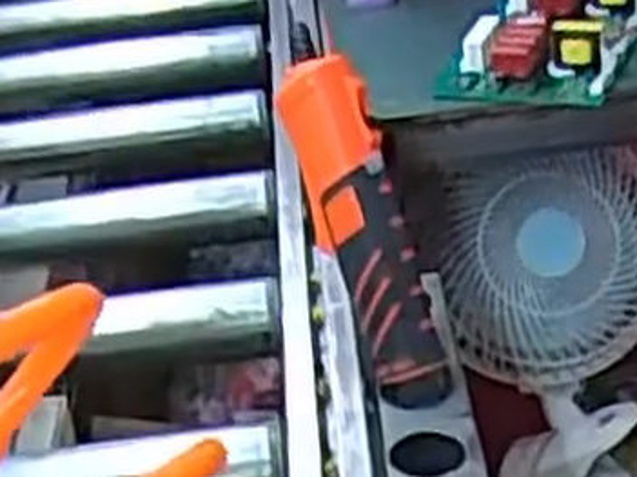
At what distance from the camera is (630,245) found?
3.521 ft

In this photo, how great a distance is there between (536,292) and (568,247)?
45mm

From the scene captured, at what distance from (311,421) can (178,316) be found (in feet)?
0.47

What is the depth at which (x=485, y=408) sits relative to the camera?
122.1 cm

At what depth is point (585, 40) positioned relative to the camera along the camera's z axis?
3.067 ft

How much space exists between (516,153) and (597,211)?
0.11 m

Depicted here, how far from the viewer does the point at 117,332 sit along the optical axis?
0.83 metres

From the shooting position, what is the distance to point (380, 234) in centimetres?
73.9

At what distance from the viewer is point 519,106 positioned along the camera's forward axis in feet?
3.06

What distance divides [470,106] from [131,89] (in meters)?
0.36

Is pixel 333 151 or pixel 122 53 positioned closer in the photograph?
pixel 333 151

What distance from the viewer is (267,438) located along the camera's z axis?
719mm

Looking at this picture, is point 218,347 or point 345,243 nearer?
point 345,243

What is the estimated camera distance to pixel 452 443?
726 millimetres

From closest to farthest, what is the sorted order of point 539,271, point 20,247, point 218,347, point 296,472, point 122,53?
point 296,472, point 218,347, point 20,247, point 539,271, point 122,53

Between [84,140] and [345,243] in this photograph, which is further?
[84,140]

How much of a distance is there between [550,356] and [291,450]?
41.9 cm

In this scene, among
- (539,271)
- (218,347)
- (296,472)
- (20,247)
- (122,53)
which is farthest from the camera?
(122,53)

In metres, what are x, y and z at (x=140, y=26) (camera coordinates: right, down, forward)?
(-0.157, -0.188, 1.244)

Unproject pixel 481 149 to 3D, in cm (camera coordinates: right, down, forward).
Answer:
(11.2, -6.1, 96.2)

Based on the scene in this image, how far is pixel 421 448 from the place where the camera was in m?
0.72

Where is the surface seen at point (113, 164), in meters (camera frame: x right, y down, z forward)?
(-0.159, -0.058, 1.093)
